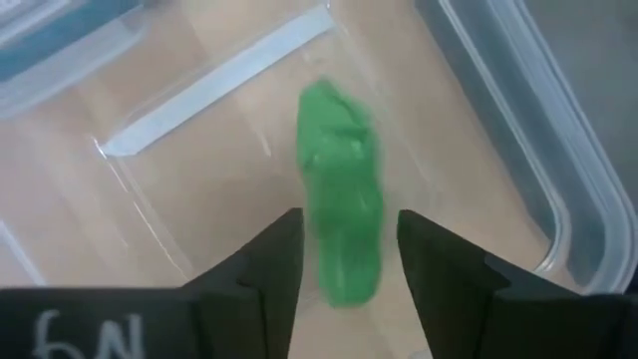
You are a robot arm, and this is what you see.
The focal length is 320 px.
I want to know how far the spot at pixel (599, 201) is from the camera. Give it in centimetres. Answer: 9.4
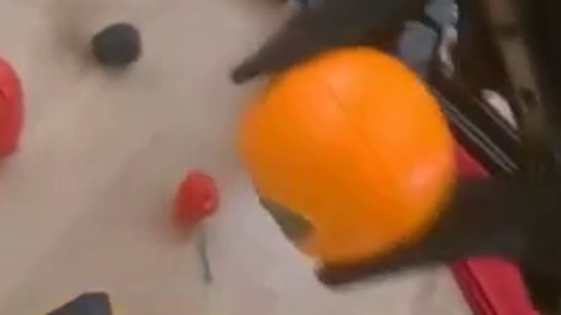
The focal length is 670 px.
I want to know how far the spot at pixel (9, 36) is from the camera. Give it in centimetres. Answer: 35.2
